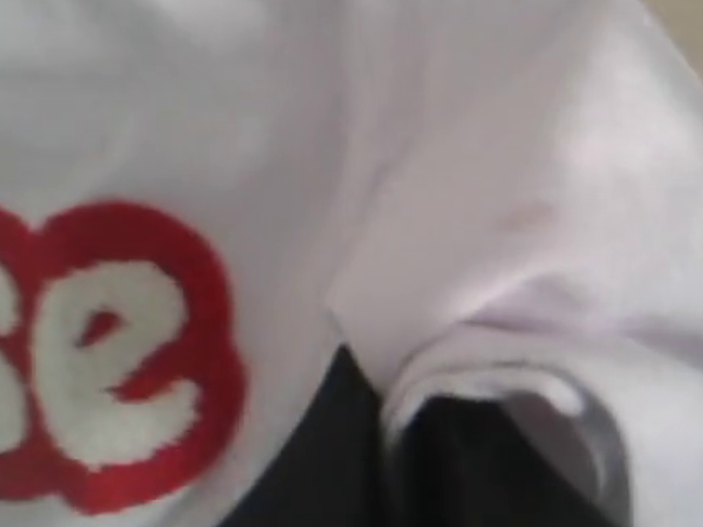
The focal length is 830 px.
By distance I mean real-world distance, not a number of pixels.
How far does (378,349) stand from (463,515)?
38 millimetres

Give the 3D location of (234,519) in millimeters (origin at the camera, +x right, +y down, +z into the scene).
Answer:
(-10, 23, 78)

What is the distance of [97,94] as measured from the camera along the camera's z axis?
0.183 metres

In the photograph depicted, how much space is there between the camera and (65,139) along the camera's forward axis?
185mm

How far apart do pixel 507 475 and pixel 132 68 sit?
0.428 feet

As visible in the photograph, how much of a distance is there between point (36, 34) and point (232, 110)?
0.155 feet

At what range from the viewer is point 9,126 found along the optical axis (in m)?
0.188

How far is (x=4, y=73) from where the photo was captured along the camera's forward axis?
0.610 ft

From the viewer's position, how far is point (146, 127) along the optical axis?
18.1cm

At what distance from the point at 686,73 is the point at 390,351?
0.095 m

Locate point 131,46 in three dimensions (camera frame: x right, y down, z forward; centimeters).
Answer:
(-4.7, -4.6, 17.8)

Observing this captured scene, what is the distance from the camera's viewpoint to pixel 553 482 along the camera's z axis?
8.2 cm

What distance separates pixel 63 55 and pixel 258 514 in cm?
13.5

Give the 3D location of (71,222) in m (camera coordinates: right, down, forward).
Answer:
(-0.060, -0.009, 0.186)

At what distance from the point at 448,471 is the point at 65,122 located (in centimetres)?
13.4

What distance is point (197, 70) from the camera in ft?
0.579

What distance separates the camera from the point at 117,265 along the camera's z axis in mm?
184

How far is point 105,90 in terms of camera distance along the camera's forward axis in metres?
0.182
